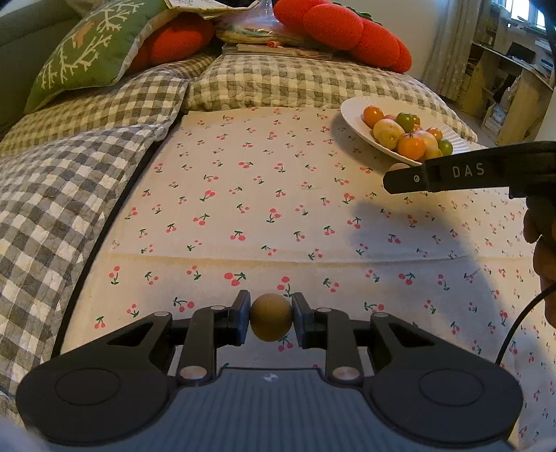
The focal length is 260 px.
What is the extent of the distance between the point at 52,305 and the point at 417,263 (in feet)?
1.077

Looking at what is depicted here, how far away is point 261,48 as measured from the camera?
46.1 centimetres

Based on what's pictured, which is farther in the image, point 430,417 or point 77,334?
point 77,334

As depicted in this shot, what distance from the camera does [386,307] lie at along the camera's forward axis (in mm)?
191

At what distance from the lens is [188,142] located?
1.106 feet

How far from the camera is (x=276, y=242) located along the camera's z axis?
0.232 metres

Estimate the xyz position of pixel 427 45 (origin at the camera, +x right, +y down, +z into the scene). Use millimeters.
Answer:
(1419, -1738, 1521)

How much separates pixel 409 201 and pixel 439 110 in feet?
1.006

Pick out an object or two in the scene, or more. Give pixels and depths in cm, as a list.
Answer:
- small brown round fruit [271,316]: 12.5 cm
- cherry-print cloth [264,195]: 27.1 cm
- plate [351,114]: 33.2 cm

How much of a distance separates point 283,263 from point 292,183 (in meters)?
0.106

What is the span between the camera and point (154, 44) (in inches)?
15.74

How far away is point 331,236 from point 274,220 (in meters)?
0.056

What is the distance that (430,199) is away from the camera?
27.7cm

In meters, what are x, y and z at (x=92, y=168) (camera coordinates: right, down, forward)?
(-0.196, -0.077, 0.230)

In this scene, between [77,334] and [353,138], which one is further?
[353,138]

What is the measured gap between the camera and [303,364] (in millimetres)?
164

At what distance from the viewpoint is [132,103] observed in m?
0.327

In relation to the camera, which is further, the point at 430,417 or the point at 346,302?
the point at 346,302
